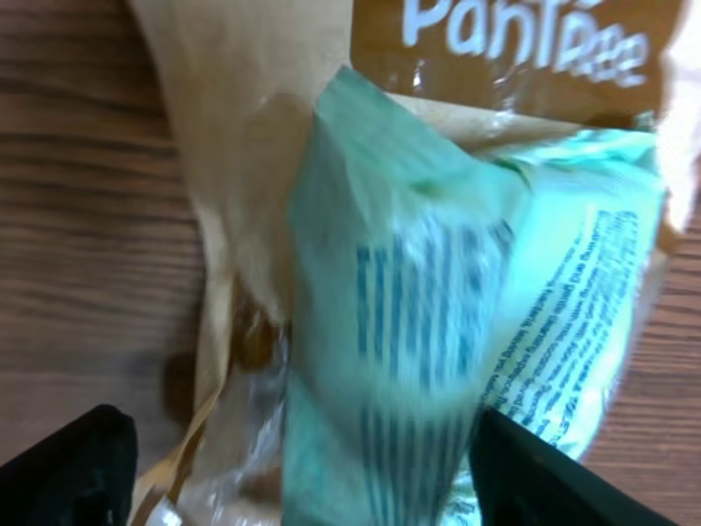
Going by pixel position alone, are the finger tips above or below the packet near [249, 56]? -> Below.
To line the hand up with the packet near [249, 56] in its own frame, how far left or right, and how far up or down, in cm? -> Left: 1 cm and up: 7 cm.
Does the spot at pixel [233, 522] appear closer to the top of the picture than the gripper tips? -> No.
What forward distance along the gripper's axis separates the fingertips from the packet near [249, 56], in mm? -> 47 mm.
